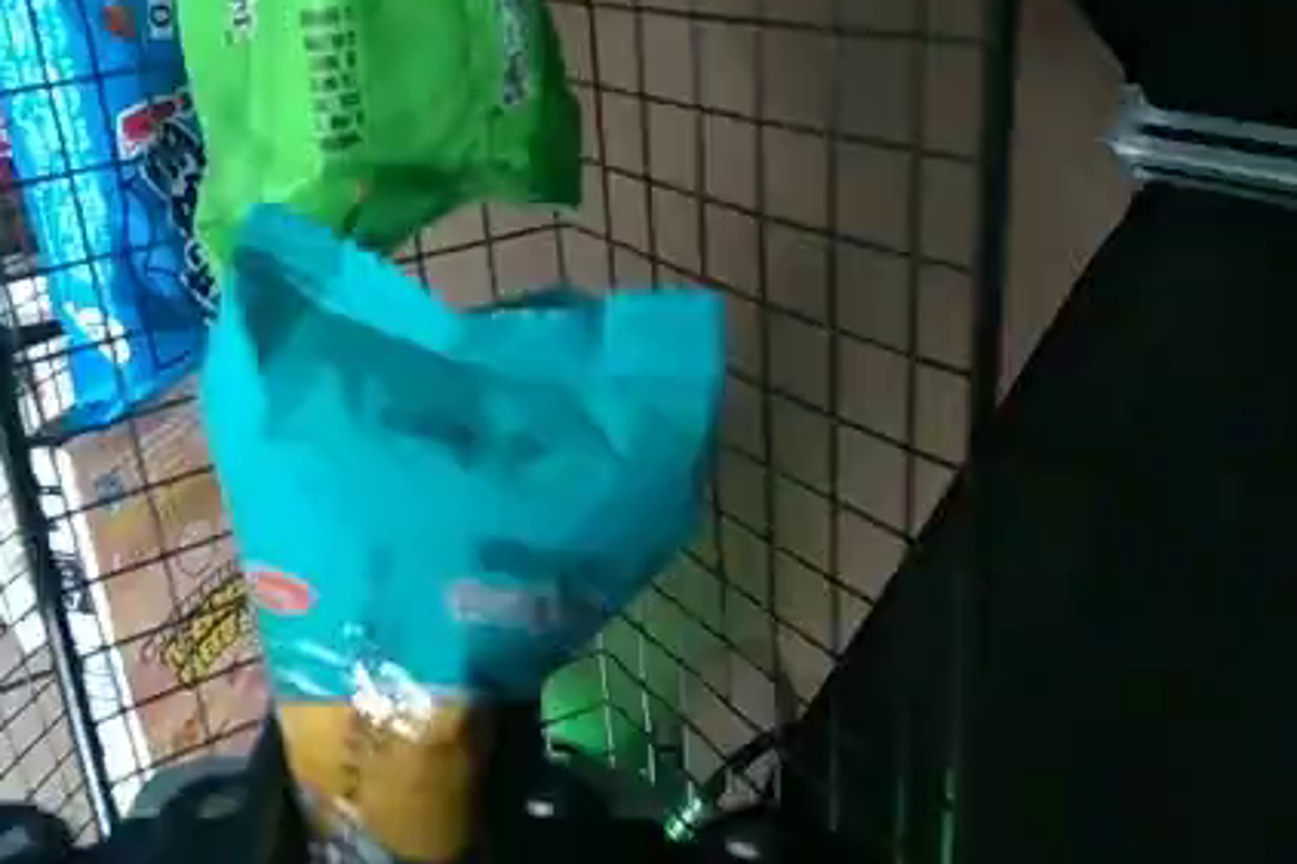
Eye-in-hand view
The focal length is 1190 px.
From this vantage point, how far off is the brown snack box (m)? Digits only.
0.366
